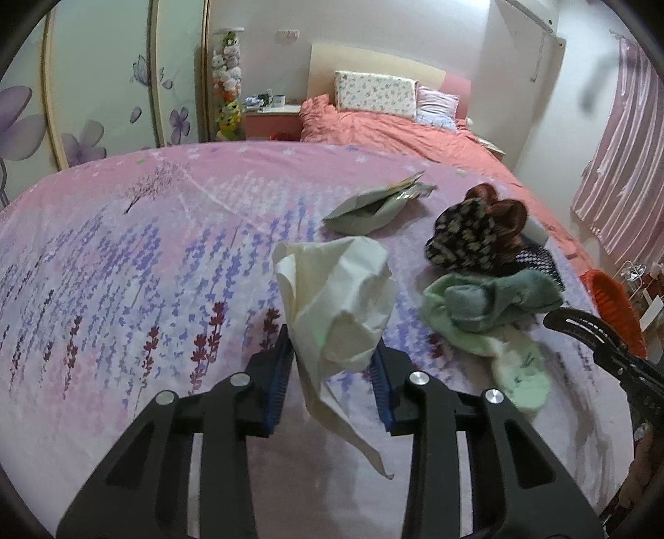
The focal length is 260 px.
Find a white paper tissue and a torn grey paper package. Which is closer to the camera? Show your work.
White paper tissue: pixel (337, 289), depth ~ 9.1 cm
Torn grey paper package: pixel (365, 212), depth ~ 22.9 cm
Compare the depths: 9.1 < 22.9
Closer: white paper tissue
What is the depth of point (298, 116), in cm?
158.0
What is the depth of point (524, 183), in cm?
226.0
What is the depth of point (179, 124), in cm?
129.5
